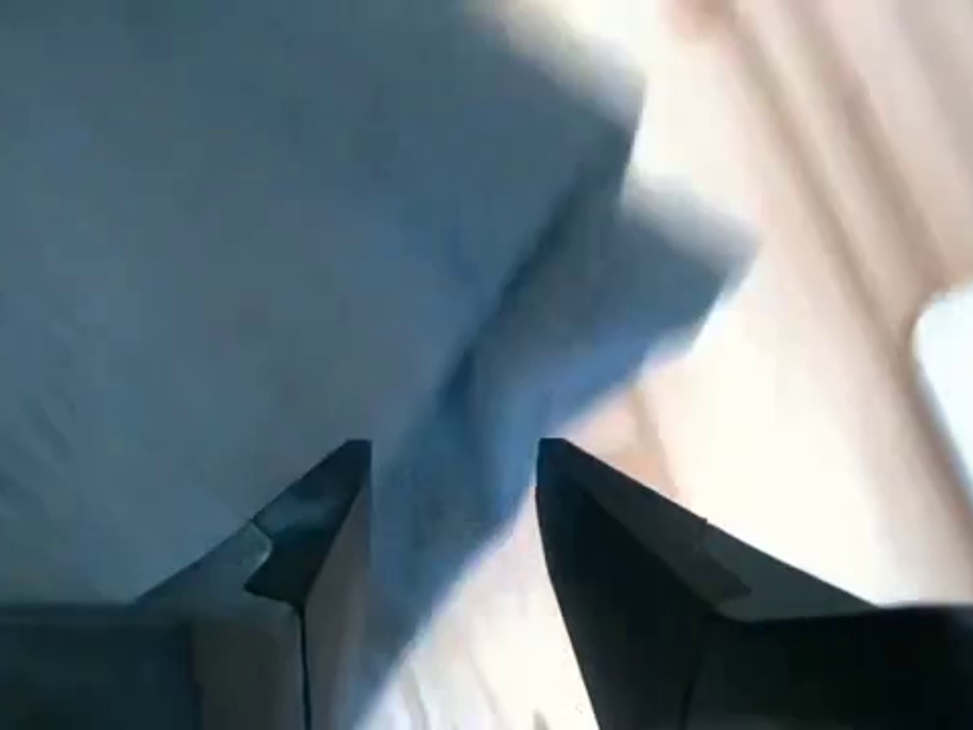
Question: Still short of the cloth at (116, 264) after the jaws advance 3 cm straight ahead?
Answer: Yep

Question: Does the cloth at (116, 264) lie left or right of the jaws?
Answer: Left

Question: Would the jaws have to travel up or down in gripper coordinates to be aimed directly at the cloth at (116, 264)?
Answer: Up

